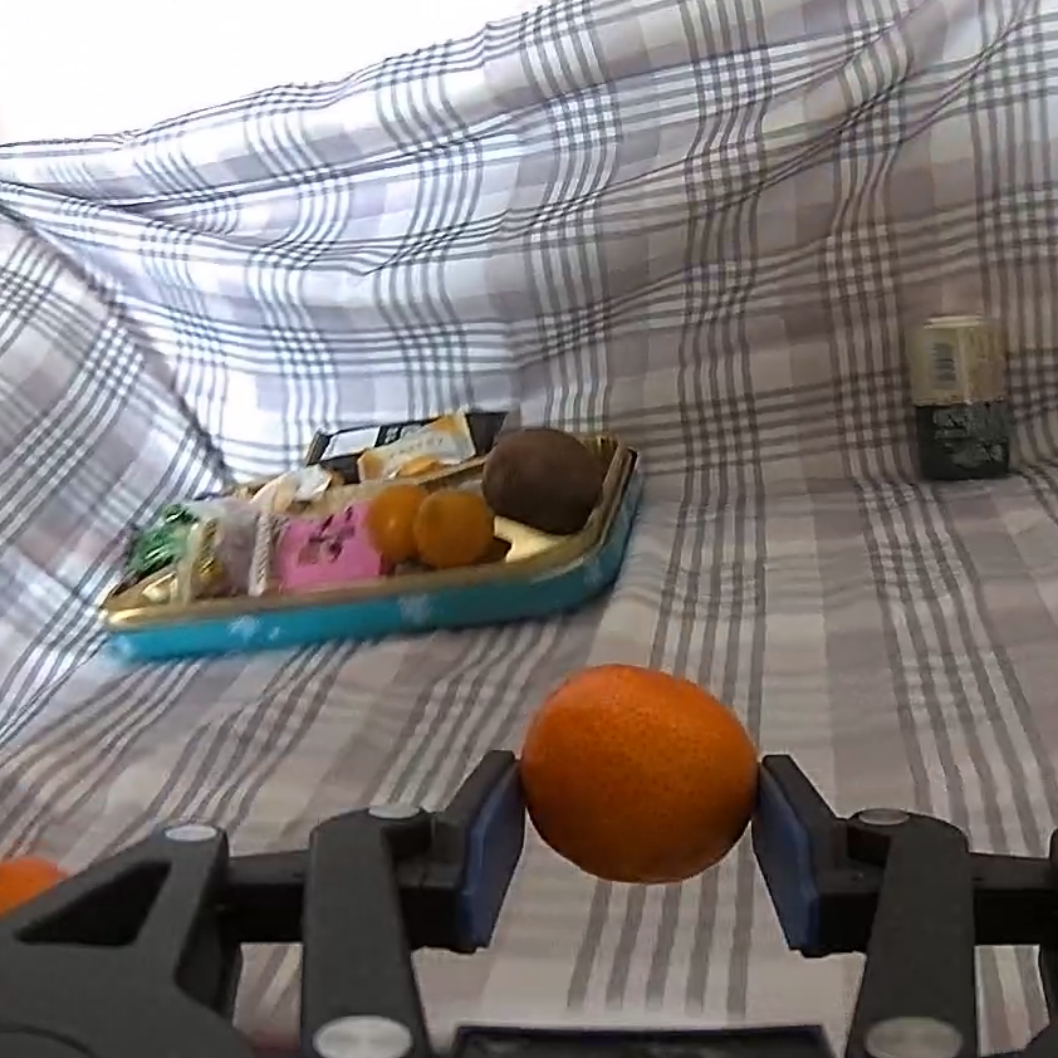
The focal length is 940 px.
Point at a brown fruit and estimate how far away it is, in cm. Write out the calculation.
Pixel: (540, 476)
Edge pixels: (488, 456), (599, 499)
Apparent size = sqrt((599 - 488)**2 + (499 - 456)**2) = 119 px
Physical size ~ 6.0 cm
Distance from the camera = focal length * physical size / apparent size = 940 * 6.0 / 119 = 47.4 cm
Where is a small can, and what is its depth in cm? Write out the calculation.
Pixel: (959, 352)
Edge pixels: (954, 317), (964, 479)
Apparent size = sqrt((964 - 954)**2 + (479 - 317)**2) = 162 px
Physical size ~ 9.0 cm
Distance from the camera = focal length * physical size / apparent size = 940 * 9.0 / 162 = 52.2 cm
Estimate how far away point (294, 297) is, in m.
0.556
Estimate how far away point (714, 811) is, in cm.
12.7
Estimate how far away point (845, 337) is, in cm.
53.8
